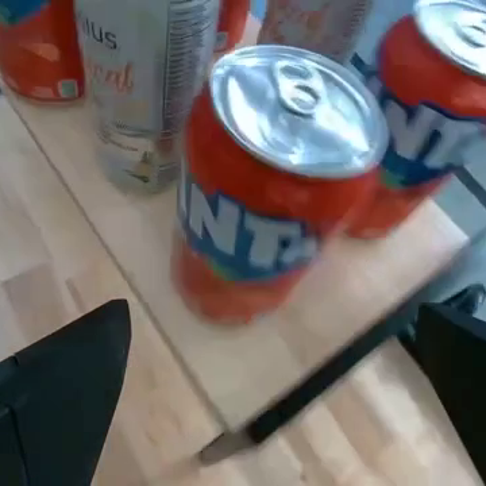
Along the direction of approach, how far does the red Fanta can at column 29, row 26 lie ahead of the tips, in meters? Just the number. 0.143
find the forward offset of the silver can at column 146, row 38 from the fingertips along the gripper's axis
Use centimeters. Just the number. 8.0
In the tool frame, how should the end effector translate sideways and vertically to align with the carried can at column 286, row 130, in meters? right 0.003 / up 0.042
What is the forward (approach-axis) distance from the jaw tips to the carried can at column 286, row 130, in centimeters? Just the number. 3.6
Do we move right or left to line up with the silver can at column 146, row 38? left
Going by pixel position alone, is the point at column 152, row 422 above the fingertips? no
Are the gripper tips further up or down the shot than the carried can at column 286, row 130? down
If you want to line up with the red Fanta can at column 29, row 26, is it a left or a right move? left
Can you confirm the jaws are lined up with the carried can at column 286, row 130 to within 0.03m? no
